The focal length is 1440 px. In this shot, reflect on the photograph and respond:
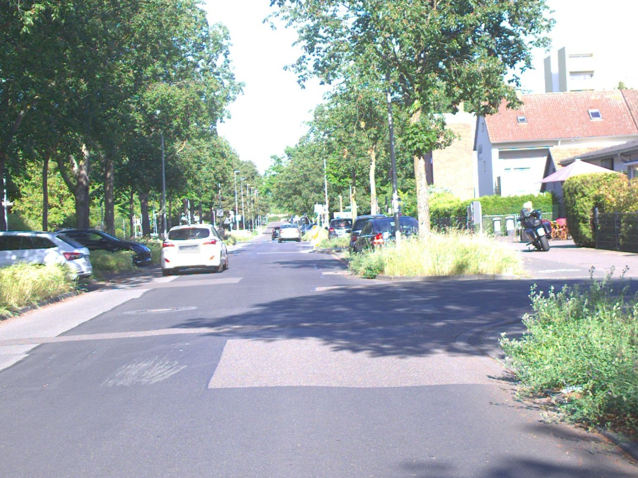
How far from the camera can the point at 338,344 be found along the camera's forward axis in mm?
16881

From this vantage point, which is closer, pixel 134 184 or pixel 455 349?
pixel 455 349

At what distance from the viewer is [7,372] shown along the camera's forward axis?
1516cm

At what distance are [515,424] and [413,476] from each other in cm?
207

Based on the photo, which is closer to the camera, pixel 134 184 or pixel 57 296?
pixel 57 296

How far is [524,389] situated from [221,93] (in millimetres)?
42828

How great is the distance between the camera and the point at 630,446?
8888mm

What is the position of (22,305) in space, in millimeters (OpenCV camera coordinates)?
(-5447, 1203, 26428)

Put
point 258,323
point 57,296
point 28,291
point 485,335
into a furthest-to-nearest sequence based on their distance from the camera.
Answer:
point 57,296 → point 28,291 → point 258,323 → point 485,335

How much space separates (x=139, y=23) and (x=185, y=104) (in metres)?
19.7

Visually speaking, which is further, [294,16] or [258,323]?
[294,16]

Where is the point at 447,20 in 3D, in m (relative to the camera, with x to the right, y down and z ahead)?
(2.94, -4.97, 33.06)

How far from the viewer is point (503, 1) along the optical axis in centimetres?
3371

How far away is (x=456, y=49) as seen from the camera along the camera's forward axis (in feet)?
112

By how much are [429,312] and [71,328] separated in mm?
5378

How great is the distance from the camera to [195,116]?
57248 millimetres

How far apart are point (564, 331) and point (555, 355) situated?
0.28 meters

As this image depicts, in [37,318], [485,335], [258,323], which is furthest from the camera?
[37,318]

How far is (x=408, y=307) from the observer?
881 inches

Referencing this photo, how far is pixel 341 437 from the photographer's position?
32.6 ft

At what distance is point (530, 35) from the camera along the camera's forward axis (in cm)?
3635

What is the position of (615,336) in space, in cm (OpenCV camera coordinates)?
(241, 79, 1176)

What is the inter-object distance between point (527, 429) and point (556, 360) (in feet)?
7.28
